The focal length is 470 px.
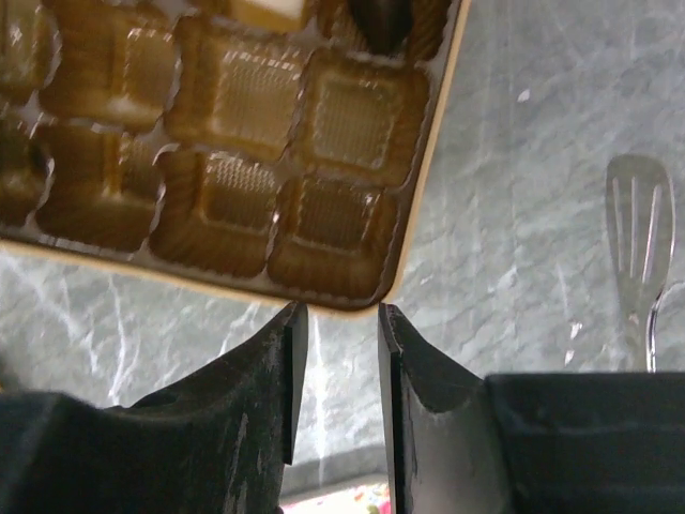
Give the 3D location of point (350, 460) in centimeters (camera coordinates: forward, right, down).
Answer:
(24.6, 0.4, 10.8)

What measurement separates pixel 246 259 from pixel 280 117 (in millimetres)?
62

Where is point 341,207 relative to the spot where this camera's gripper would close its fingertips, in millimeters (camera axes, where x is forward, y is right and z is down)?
(51, 0, -39)

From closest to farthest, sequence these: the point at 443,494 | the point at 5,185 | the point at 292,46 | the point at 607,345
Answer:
the point at 443,494, the point at 292,46, the point at 5,185, the point at 607,345

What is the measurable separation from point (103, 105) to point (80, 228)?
5.0 centimetres

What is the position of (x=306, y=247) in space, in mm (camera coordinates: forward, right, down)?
(203, -15, -4)

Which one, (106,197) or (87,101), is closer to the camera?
(87,101)

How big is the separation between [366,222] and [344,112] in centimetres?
4.7

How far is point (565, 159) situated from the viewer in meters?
0.21

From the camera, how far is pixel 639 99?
20.2 cm

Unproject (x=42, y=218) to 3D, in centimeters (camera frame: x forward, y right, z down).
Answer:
(17.3, -11.0, -1.4)

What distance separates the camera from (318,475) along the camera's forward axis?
249 millimetres

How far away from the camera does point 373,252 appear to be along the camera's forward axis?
19.9cm

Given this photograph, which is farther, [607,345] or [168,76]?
[607,345]

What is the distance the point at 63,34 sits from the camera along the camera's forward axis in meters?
0.16

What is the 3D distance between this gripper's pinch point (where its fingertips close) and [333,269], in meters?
0.04

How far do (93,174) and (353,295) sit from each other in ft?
0.39

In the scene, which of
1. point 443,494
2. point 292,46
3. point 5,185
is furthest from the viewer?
point 5,185

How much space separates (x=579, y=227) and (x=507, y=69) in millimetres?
81

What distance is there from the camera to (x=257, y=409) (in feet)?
0.26

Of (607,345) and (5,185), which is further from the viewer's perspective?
(607,345)

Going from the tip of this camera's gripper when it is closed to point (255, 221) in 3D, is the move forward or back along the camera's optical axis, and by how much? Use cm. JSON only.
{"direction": "forward", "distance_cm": 5.8}

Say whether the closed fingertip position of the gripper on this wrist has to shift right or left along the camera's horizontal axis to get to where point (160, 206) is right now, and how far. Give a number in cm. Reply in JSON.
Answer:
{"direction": "left", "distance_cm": 6.7}

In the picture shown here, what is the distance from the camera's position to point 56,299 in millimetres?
233

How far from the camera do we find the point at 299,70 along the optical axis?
0.19 metres

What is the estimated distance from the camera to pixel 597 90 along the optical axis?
0.663 feet
